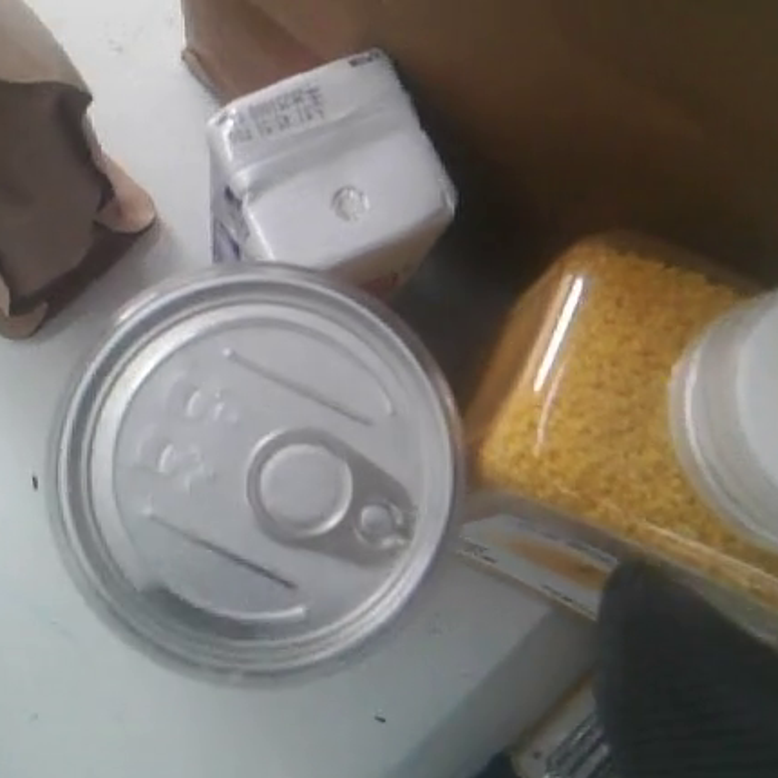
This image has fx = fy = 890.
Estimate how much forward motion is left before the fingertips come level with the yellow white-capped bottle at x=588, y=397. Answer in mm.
Projected onto the approach axis, the distance from the fingertips to the yellow white-capped bottle at x=588, y=397 comes to 44 mm.

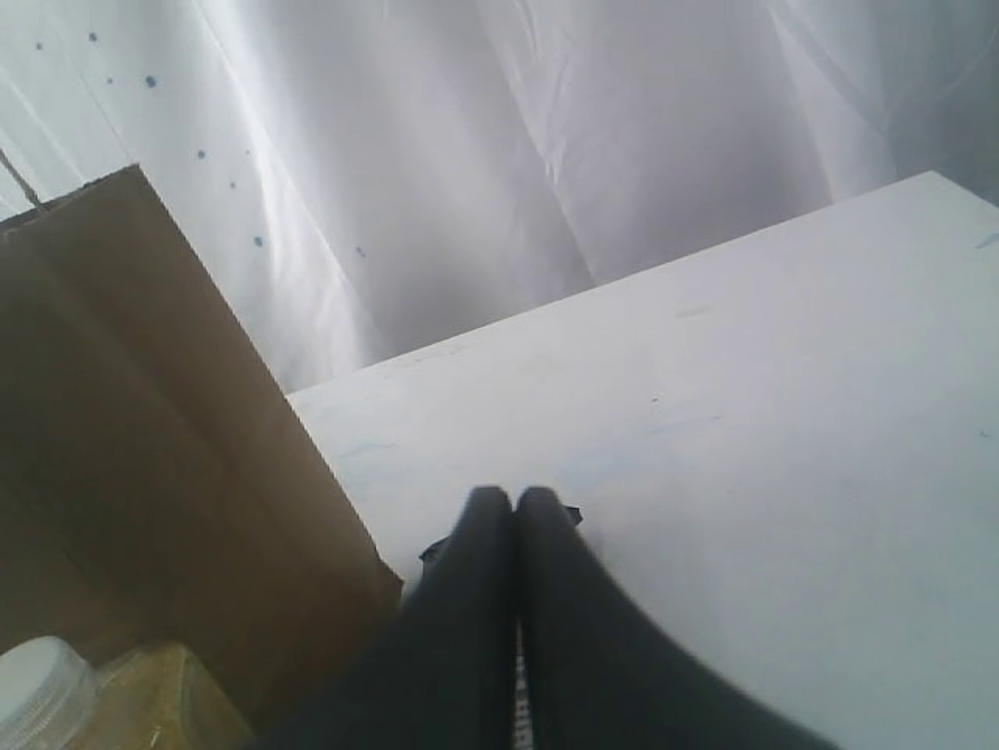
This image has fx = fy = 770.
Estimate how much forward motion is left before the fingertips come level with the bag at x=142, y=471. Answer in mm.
Projected onto the approach axis, the distance from the fingertips to the bag at x=142, y=471 comes to 166 mm.

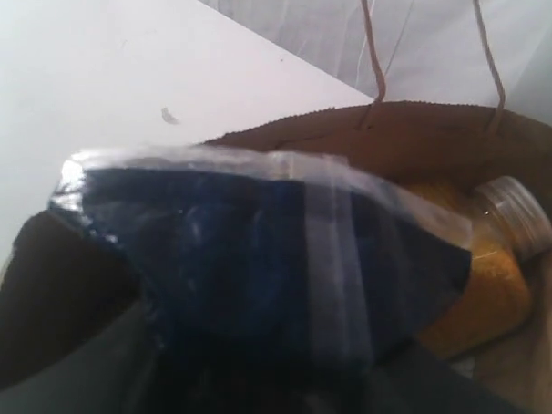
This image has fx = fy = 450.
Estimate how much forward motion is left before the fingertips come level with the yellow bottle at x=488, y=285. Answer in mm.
Projected onto the approach axis, the distance from the fingertips to the yellow bottle at x=488, y=285 comes to 57 mm.

